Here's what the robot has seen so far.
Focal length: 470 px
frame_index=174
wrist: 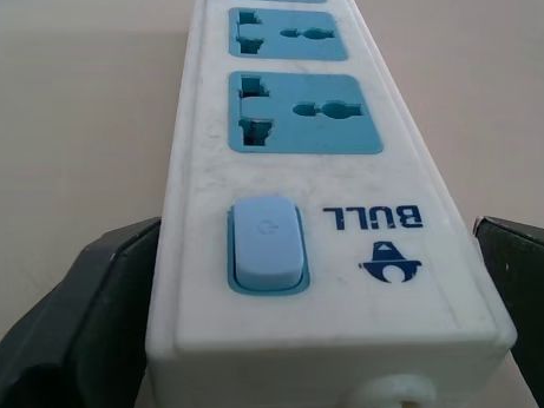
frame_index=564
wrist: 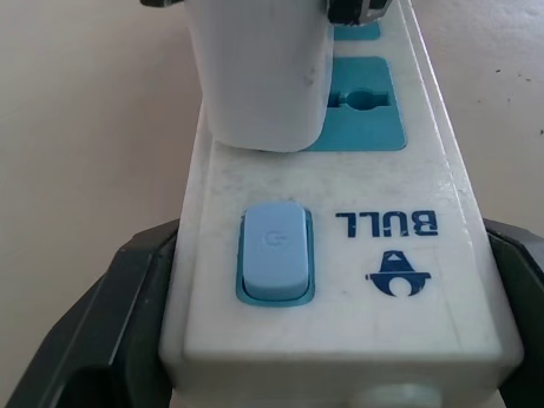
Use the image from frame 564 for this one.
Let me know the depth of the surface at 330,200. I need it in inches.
Its depth is about 3.5 inches.

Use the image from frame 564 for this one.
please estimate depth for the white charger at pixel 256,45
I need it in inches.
It's 2.8 inches away.

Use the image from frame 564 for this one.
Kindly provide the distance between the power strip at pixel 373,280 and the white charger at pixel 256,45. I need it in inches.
About 1.7 inches, straight-line.

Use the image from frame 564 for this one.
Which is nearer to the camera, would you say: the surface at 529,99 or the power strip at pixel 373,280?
The power strip at pixel 373,280 is in front.

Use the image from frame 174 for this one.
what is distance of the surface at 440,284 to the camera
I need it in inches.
The camera is 2.8 inches from the surface at 440,284.

